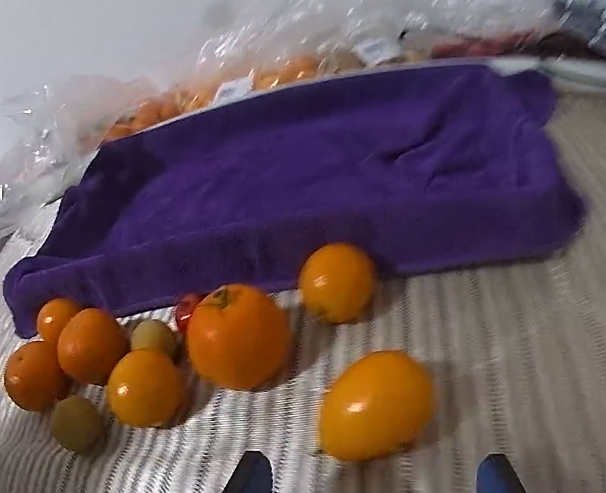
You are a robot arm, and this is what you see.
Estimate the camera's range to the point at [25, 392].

19.6 cm.

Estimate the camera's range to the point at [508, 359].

14.6 cm.

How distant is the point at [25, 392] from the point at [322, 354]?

16.8 cm.

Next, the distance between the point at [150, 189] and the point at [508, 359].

32.3 cm.

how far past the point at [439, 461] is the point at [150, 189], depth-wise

24.7 cm.

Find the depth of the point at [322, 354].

17.6 cm.

